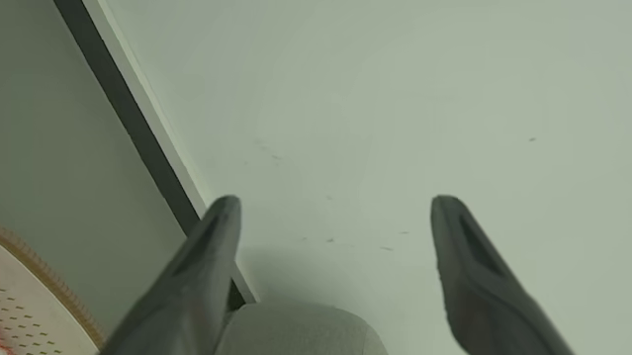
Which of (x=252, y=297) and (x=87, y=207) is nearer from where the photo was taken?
(x=87, y=207)

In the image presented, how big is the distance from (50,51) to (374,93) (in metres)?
0.45

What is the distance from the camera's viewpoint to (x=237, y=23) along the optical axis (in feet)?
2.14

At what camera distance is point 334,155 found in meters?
0.73

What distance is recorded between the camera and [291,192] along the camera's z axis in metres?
0.78

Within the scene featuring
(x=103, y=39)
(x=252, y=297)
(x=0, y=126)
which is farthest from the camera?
(x=252, y=297)

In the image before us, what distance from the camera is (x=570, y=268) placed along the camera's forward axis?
2.586ft

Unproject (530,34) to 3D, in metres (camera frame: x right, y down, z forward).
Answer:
(0.277, -0.184, 0.609)

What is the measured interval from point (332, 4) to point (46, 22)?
395 mm

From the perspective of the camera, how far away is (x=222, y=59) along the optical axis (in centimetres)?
68.0

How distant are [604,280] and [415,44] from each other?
1.728 feet

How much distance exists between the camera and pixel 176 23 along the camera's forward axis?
0.66m

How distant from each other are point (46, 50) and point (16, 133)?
0.14 meters

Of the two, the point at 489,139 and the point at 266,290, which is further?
the point at 266,290

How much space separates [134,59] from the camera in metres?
0.70

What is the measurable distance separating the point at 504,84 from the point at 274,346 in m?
0.53

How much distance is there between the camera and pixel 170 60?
69.0cm

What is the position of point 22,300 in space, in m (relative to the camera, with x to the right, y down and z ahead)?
(-0.249, 0.104, 0.407)

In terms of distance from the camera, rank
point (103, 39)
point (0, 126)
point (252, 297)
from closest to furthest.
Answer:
point (0, 126) → point (103, 39) → point (252, 297)

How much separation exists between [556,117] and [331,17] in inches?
13.36

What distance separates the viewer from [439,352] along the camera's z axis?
0.93m

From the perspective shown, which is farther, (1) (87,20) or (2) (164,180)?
(2) (164,180)

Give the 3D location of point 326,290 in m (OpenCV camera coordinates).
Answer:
(0.023, 0.209, 0.880)
